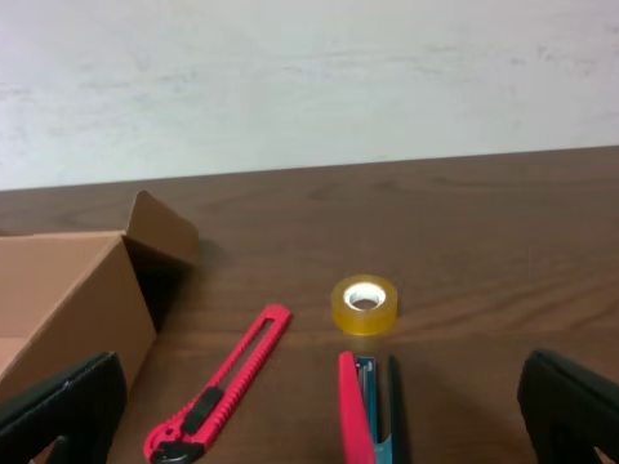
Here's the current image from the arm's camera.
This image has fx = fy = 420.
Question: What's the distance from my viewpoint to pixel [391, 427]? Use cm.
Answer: 25.4

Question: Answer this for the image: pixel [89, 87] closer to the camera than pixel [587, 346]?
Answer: no

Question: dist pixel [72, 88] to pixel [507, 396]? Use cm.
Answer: 61.0

